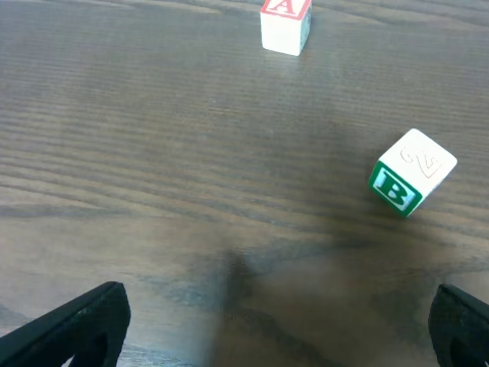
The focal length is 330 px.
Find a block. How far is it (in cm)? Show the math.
Pixel: (413, 167)
Edges: (383, 198), (436, 143)
Apparent span = √((436 - 383)² + (198 - 143)²) = 76 px
Actual span ≈ 4.1 cm
Depth = focal length × actual span / apparent span = 330 × 4.1 / 76 = 17.8 cm
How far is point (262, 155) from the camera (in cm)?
21.1
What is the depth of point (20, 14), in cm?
27.6
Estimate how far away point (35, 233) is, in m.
0.189
